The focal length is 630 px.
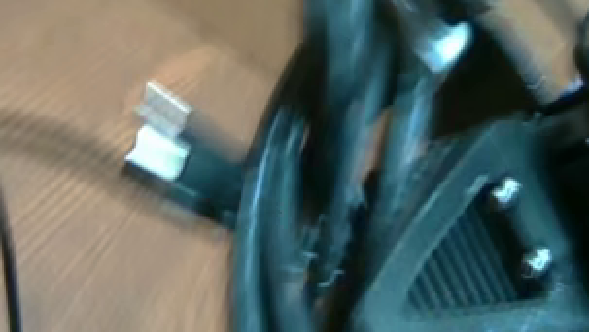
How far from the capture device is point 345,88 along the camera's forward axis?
0.143 metres

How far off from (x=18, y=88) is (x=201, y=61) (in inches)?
10.74

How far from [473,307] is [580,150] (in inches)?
2.34

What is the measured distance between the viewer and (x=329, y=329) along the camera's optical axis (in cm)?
15.0

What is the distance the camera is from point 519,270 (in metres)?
0.176

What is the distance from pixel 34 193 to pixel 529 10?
2.005 feet

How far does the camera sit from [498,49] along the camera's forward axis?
0.665 ft

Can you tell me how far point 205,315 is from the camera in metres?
0.556

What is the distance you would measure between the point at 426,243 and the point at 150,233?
1.490ft

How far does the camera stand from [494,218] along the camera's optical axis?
178mm

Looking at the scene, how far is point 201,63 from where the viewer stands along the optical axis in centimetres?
83.4

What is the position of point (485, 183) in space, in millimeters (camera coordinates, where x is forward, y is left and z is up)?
(176, -53, -5)

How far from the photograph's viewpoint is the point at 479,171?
0.575ft

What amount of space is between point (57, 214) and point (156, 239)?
9.1 centimetres

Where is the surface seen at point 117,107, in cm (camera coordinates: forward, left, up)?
(67.8, 18.9, 6.3)

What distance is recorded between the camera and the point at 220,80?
832 millimetres

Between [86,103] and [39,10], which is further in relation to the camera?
[39,10]

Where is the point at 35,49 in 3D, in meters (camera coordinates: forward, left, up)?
(0.669, 0.274, 0.124)
